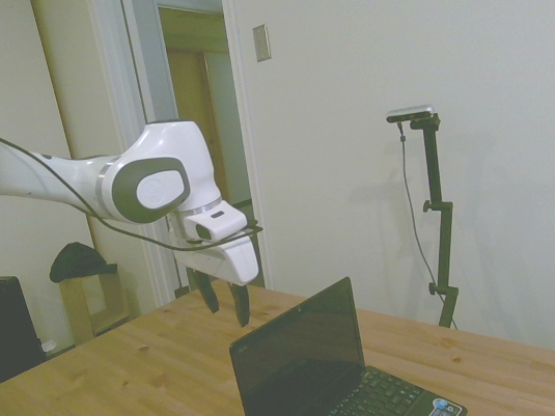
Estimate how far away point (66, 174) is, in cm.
57.5
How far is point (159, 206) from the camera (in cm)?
54.5
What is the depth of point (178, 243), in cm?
72.0
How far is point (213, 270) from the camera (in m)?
0.665
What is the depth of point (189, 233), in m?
0.624
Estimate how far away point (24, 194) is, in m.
0.537
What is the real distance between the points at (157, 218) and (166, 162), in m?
0.077
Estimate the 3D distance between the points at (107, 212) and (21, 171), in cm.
11.3
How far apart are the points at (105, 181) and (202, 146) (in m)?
0.146
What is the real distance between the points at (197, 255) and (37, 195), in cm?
24.6
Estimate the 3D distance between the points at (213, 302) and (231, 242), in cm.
19.5
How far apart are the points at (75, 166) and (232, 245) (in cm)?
25.2
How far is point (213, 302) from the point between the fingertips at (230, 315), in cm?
4.5
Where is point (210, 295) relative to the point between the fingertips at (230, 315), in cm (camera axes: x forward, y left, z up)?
1.3, 3.9, 3.5
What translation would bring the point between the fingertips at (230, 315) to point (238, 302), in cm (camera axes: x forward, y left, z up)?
-6.5, -2.0, 3.5
